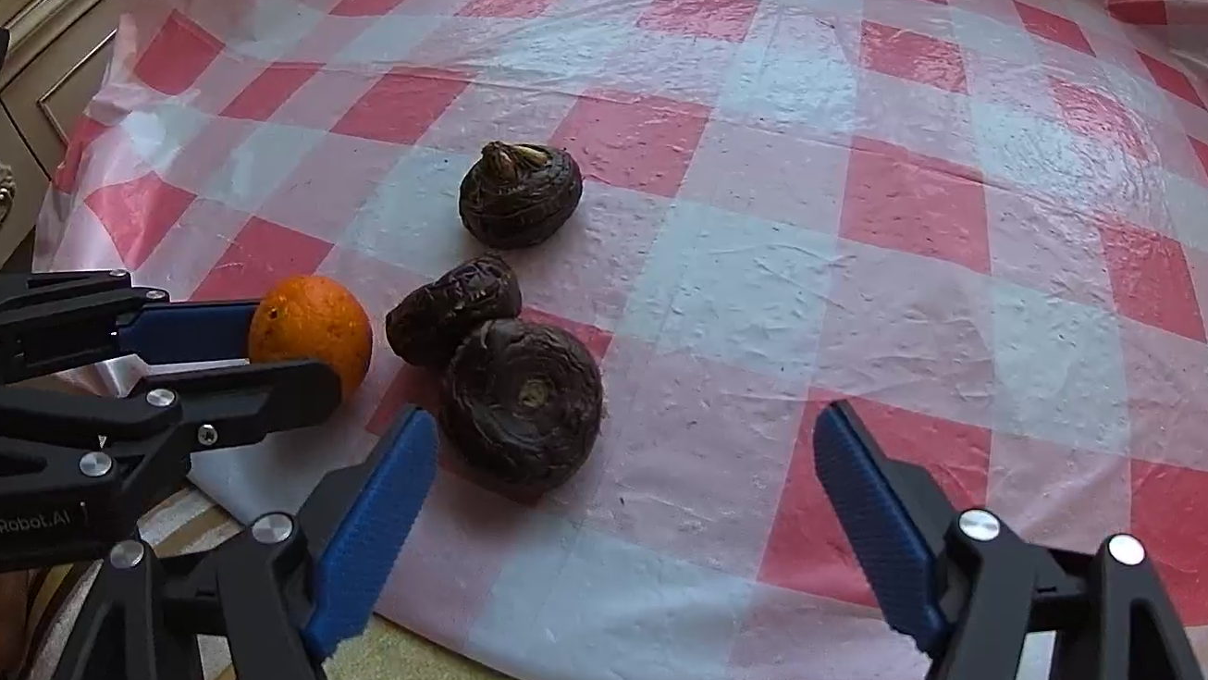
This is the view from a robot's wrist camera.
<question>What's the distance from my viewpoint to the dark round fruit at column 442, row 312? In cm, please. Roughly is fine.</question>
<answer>Looks like 14 cm.</answer>
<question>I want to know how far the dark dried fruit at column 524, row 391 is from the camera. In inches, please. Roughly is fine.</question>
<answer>Roughly 5 in from the viewpoint.</answer>
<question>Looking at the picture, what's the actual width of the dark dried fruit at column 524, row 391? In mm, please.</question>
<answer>I'd put it at 37 mm.</answer>
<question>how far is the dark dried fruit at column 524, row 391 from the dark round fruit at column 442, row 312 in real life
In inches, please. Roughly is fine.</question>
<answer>Roughly 1 in in a straight line.</answer>
